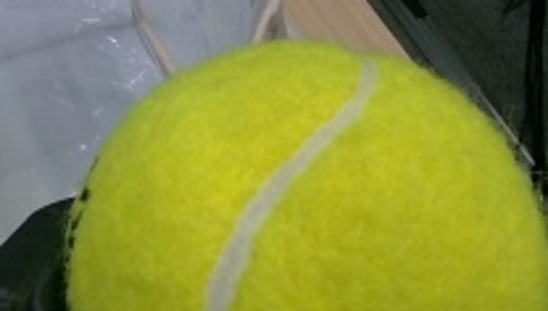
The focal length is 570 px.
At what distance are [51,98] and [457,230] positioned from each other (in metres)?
0.393

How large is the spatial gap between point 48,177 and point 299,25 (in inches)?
10.00

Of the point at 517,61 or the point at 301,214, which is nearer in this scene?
the point at 301,214

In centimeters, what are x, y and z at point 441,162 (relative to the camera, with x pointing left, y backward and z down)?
(-1.8, -6.4, 0.1)

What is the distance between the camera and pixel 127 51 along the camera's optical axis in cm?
44.2

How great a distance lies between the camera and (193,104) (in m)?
0.067

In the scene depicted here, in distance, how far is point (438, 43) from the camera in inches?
57.13

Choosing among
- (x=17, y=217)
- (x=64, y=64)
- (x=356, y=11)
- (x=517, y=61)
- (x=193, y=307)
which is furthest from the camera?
(x=517, y=61)

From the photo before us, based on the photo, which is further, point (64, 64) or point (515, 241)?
point (64, 64)

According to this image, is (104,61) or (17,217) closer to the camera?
(17,217)

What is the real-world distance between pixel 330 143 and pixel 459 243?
0.056ft

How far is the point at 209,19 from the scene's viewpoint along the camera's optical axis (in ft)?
1.559

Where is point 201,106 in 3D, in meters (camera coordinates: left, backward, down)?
(0.008, -0.067, -0.006)

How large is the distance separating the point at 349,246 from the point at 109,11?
0.439 meters

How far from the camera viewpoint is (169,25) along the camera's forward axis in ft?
1.523

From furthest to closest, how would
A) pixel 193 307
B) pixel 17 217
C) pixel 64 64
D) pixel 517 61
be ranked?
pixel 517 61 > pixel 64 64 > pixel 17 217 > pixel 193 307

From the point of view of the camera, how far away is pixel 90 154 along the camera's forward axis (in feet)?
1.282

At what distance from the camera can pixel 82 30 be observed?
0.444 metres

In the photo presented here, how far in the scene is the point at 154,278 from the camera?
60mm

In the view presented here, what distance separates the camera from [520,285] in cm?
6.4

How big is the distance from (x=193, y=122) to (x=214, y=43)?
40.9 centimetres

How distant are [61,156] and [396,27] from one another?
1193 mm

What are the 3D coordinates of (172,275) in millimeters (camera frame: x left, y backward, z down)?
(11, -59, 13)
